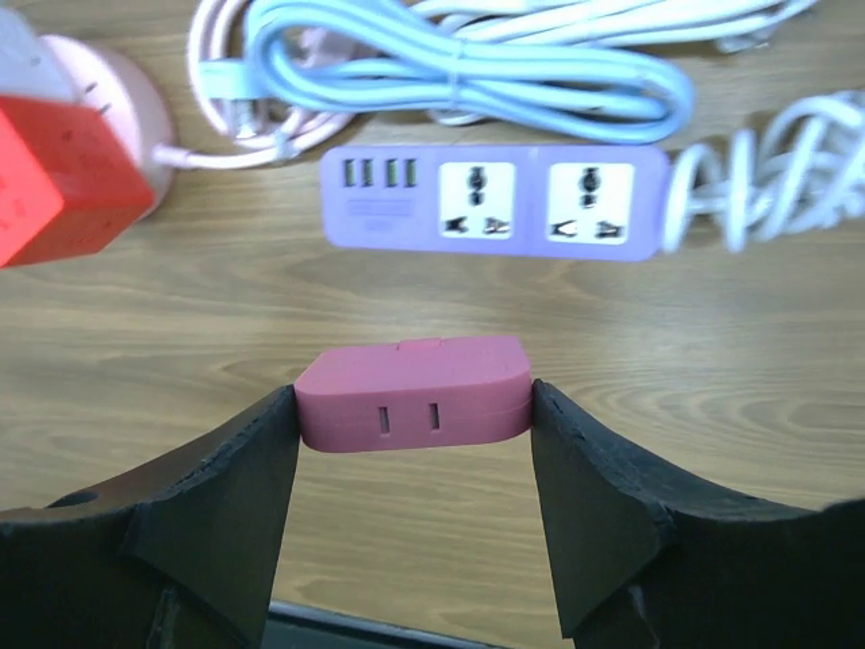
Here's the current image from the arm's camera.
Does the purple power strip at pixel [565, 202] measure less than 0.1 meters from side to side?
Yes

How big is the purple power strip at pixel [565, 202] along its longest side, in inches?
6.2 inches

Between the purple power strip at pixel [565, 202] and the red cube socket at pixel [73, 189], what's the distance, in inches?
8.7 inches

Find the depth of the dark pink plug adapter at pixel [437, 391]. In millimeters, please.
135 millimeters

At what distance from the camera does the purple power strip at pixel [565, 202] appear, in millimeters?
232 millimeters

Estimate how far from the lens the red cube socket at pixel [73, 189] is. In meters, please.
0.239 meters

